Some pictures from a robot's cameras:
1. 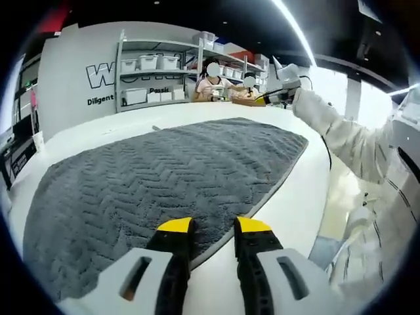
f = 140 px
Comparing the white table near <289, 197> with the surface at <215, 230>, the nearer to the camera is the surface at <215, 230>.
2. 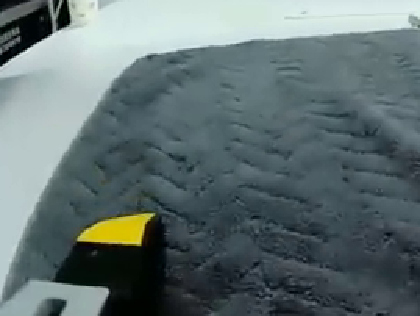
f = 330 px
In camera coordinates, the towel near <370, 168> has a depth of 14.3 cm.
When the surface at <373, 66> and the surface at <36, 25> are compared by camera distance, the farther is the surface at <36, 25>.
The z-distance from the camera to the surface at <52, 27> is 232.0 cm.
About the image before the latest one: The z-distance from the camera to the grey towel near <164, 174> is 18.9 cm.
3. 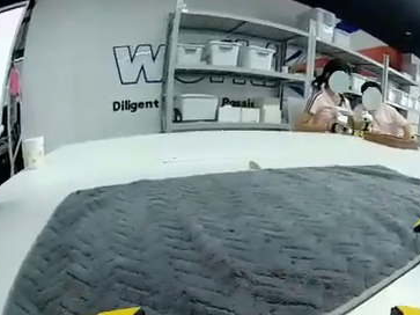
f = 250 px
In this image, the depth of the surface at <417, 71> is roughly 341.6 cm.
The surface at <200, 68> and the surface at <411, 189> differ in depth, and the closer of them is the surface at <411, 189>.
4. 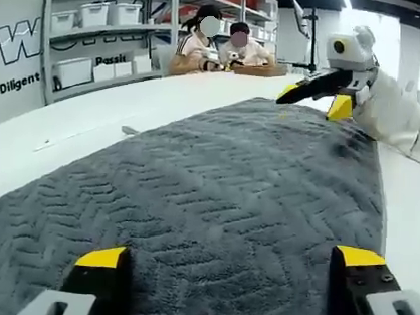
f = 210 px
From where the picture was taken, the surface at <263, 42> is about 378.1 cm away.
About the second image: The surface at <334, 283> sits 10.1 cm from the camera.
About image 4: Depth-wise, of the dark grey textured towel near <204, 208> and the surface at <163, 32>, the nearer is the dark grey textured towel near <204, 208>.
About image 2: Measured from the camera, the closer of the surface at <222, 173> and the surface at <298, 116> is the surface at <222, 173>.
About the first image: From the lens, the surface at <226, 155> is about 25.1 cm away.
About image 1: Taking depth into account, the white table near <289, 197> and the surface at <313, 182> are 7.2 cm apart.
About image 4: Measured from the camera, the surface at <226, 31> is 296.3 cm away.
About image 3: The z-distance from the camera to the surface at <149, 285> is 15.8 cm.
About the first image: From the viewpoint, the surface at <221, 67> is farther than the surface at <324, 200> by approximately 254.7 cm.
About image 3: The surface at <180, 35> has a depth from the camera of 259.4 cm.
